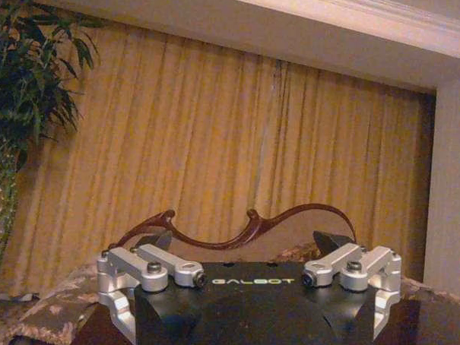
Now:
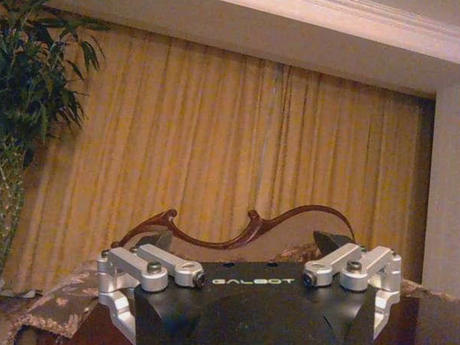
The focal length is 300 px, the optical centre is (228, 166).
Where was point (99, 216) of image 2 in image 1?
[96, 217]
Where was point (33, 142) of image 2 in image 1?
[26, 143]
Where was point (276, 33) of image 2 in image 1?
[274, 29]
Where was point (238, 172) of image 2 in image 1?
[237, 170]
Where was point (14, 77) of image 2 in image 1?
[5, 76]
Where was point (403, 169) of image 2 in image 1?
[403, 165]
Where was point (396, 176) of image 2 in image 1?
[396, 173]
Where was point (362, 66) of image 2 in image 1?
[361, 62]
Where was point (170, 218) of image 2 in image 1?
[168, 219]
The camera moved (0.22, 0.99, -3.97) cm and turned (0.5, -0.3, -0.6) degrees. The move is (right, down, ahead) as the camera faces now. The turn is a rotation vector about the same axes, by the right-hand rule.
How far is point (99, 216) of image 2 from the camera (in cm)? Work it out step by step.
Same point in image 1: (96, 217)
Lens distortion: small
Corrected for the turn = (96, 217) rotated by (-0.5, 0.3, 0.6) degrees = (97, 218)
Parallax in x = 97 - 99 = -2 px, too small to triangulate
Depth ≈ 242.6 cm
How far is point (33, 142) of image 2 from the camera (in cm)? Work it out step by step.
Same point in image 1: (26, 143)
Lens distortion: small
Corrected for the turn = (26, 143) rotated by (-0.5, 0.3, 0.6) degrees = (29, 144)
Parallax in x = 29 - 33 = -4 px, too small to triangulate
Depth ≈ 176.3 cm
